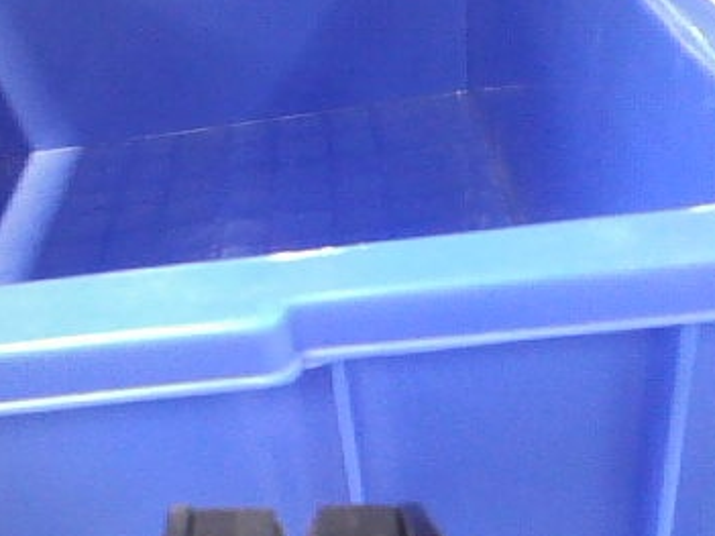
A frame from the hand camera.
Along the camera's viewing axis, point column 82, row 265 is 0.528m out.
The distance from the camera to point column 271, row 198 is 0.562m.
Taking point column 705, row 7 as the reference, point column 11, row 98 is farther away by 0.357m.
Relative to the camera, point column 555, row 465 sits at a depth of 0.223m.
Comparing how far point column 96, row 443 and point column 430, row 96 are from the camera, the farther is point column 430, row 96.
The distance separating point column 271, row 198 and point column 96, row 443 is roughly 0.365m.
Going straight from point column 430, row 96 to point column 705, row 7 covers 0.370m.
